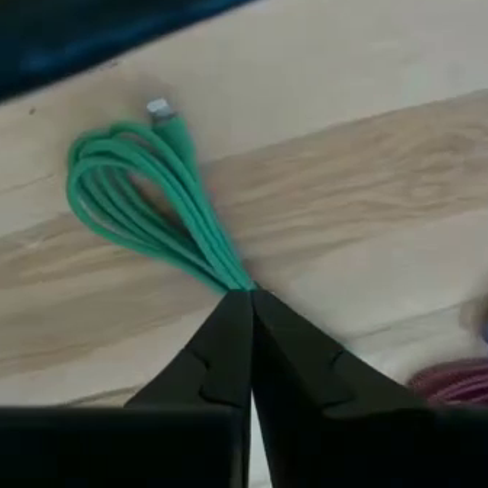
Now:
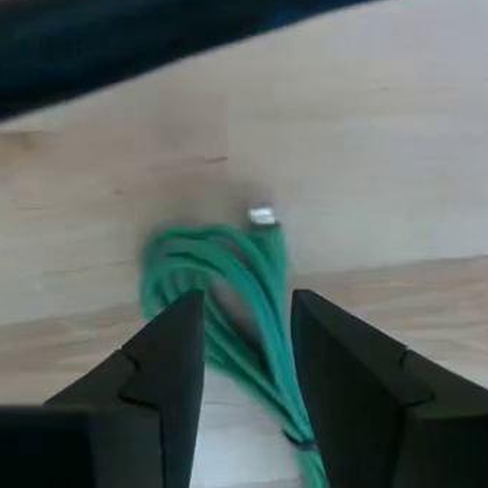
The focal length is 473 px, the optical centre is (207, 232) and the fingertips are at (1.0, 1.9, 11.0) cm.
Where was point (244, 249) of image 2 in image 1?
[149, 140]
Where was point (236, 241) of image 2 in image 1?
[140, 135]
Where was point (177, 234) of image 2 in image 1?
[90, 138]
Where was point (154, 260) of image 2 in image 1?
[74, 164]
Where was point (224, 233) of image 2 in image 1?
[129, 129]
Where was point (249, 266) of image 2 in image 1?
[155, 154]
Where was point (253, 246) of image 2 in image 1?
[157, 137]
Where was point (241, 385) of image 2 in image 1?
[176, 264]
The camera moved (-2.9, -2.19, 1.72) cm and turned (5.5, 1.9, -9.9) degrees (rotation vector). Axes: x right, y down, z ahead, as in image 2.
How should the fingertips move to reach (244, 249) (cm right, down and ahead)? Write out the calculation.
Match in image 1: (149, 140)
Lens distortion: small
With the camera's turn undone = (149, 140) rotated by (-5.5, -1.9, 9.9) degrees = (147, 176)
Disparity in x = 147 − 244 = -97 px
Pixels from centre = 147 − 207 = -60 px
Depth = (focal length × move right − pixels from centre × move ahead) / disparity = (473 × (-2.9) − (-60) × 1.72) / (-97) = (-1371.7 − (-103.2)) / (-97) = -1268.5 / (-97) = 13.1 cm
Right of the camera = (x − centre x) × depth / focal length = (244 − 207) × 13.1 / 473 = 1.0 cm
Down from the camera = (y − centre y) × depth / focal length = (249 − 232) × 13.1 / 473 = 0.5 cm
From the fingertips = (right, down, depth) − fingertips = (1.0, 0.5, 13.1) − (1.0, 1.9, 11.0) = (0.0, -1.4, 2.1) cm
Between the fingers? no
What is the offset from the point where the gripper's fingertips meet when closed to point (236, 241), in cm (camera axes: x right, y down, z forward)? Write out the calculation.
Match in image 1: (140, 135)
Lens distortion: small
With the camera's turn undone = (140, 135) rotated by (-5.5, -1.9, 9.9) degrees = (139, 170)
Disparity in x = 139 − 236 = -97 px
Pixels from centre = 139 − 207 = -68 px
Depth = (focal length × move right − pixels from centre × move ahead) / disparity = (473 × (-2.9) − (-68) × 1.72) / (-97) = (-1371.7 − (-116.96)) / (-97) = -1254.74 / (-97) = 12.9 cm
Right of the camera = (x − centre x) × depth / focal length = (236 − 207) × 12.9 / 473 = 0.8 cm
Down from the camera = (y − centre y) × depth / focal length = (241 − 232) × 12.9 / 473 = 0.2 cm
From the fingertips = (right, down, depth) − fingertips = (0.8, 0.2, 12.9) − (1.0, 1.9, 11.0) = (-0.2, -1.7, 1.9) cm
Between the fingers? no
